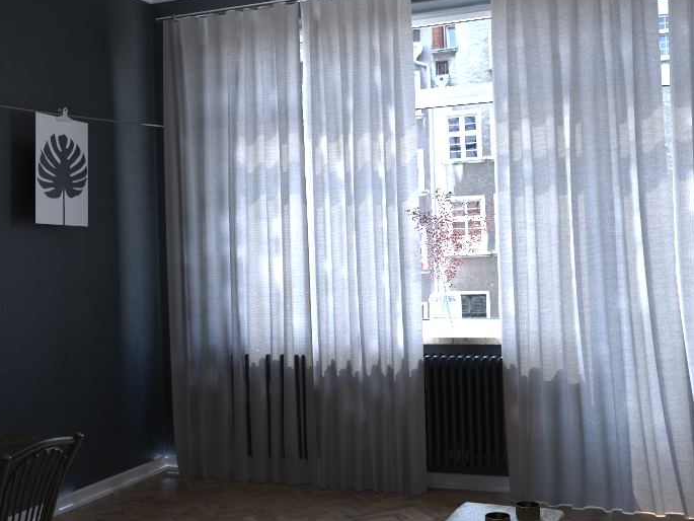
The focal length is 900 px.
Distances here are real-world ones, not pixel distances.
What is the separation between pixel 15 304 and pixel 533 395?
268cm

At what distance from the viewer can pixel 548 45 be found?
4.57 m

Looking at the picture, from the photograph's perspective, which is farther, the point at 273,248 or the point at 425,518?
the point at 273,248

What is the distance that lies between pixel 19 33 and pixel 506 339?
9.76 feet

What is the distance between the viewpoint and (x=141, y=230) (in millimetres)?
5578

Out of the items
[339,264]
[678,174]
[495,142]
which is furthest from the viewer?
[339,264]

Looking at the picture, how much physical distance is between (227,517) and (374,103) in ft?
7.56

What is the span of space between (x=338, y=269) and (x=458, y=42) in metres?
1.49

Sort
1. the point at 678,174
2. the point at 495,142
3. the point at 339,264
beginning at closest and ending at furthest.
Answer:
1. the point at 678,174
2. the point at 495,142
3. the point at 339,264

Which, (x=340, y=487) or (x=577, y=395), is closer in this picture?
(x=577, y=395)

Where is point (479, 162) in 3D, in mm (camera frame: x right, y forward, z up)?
(762, 5120, 561)

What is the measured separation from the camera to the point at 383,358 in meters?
4.92

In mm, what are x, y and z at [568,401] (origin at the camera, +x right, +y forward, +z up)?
(1120, 4528, -712)

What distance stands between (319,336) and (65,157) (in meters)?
1.68

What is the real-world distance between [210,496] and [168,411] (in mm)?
853

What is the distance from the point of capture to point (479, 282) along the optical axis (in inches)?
202

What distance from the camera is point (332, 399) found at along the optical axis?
16.7ft

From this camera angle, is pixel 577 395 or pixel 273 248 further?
pixel 273 248

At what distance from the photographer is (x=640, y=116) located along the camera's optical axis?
4.35 meters

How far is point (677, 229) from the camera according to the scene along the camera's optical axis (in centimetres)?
435

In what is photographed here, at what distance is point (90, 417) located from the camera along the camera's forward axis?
511cm

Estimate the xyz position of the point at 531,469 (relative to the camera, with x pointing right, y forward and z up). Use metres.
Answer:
(0.95, 4.66, -1.08)

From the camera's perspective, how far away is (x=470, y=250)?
5154mm
